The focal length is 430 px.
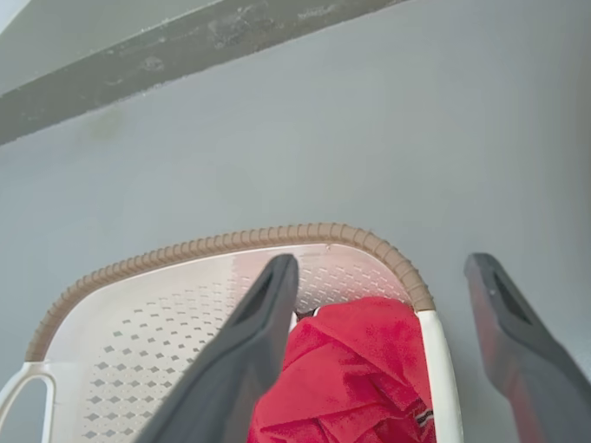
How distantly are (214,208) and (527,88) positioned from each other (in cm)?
32.5

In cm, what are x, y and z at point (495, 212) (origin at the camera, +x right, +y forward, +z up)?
(15.8, 31.7, 0.7)

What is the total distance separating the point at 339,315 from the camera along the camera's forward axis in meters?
0.28

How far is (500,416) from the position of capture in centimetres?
26.7

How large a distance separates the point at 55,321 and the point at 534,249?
13.38 inches

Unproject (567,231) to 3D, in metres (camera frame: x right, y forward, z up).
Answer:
(0.200, 0.286, -0.007)

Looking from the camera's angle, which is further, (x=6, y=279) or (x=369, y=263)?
(x=6, y=279)

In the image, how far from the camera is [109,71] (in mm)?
571

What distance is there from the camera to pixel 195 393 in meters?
0.07

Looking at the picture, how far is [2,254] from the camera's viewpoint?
24.95 inches

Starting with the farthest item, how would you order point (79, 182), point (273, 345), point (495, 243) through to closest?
point (79, 182) > point (495, 243) > point (273, 345)

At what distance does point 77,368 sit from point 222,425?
0.30 m

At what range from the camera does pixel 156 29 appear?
50.4 centimetres

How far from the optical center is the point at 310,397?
0.839ft

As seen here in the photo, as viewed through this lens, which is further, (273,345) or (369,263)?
(369,263)

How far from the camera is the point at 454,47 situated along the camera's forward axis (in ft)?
1.28

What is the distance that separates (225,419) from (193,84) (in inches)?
21.25

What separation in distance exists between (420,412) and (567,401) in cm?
21.7

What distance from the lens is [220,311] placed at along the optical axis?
1.168 feet

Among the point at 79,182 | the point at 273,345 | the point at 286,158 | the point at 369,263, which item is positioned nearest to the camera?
the point at 273,345

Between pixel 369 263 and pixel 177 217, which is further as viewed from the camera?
pixel 177 217

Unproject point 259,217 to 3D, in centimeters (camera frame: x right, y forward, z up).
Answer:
(-3.3, 43.5, 0.4)

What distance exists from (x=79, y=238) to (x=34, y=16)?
1.167 feet
